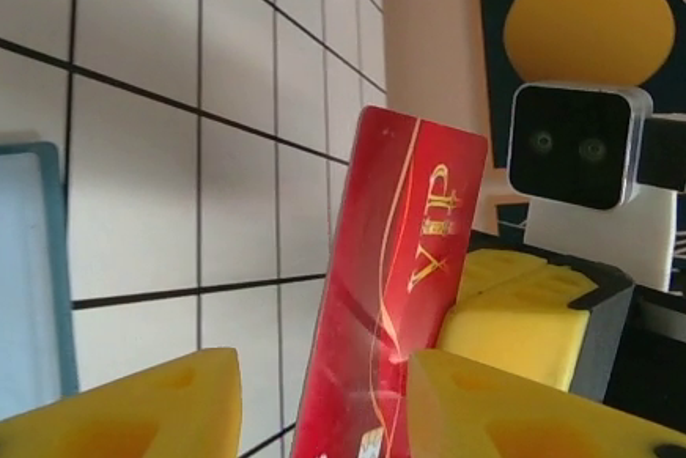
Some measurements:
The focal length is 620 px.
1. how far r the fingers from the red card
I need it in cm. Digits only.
5.0
